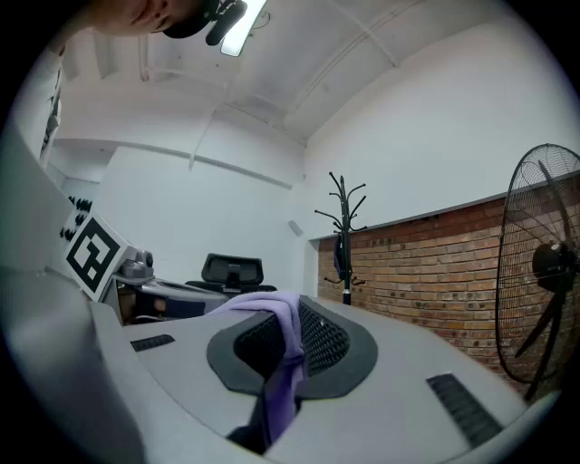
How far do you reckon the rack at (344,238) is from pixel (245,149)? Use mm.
1548 mm
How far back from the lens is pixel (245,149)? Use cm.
148.3 cm
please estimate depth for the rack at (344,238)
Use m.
0.799 m
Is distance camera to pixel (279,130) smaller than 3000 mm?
yes
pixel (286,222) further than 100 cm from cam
yes
